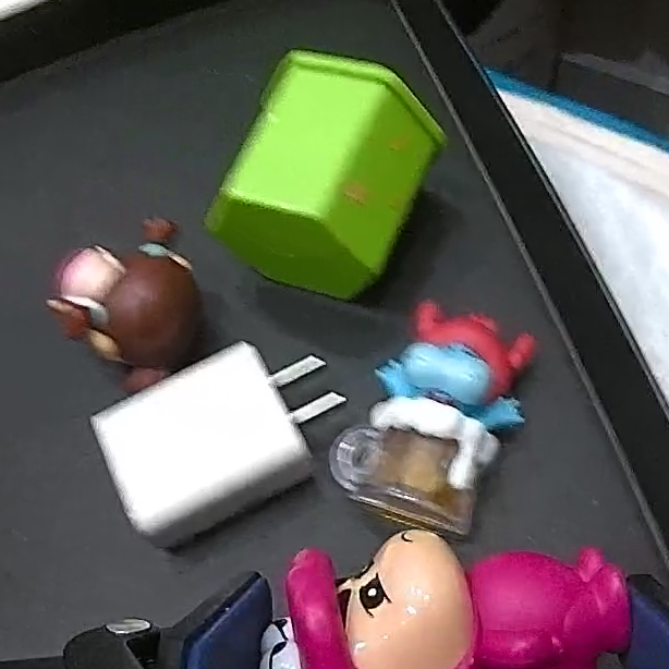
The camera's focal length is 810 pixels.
Suppose someone mistakenly exchanged the positions of the brown-haired figurine seen at x=138, y=309 and the pink figurine seen at x=393, y=654. Would the brown-haired figurine seen at x=138, y=309 end up on the right or left of the pink figurine seen at x=393, y=654 from this camera's view?
Answer: right
A person faces the camera. To push the brown-haired figurine seen at x=138, y=309 toward the pink figurine seen at x=393, y=654, which way should they slide it, their right or left?
Answer: left
Reading the photo as a north-up map, which of the pink figurine seen at x=393, y=654 or the brown-haired figurine seen at x=138, y=309 would you reach first when walking in from its southern edge?
Answer: the pink figurine
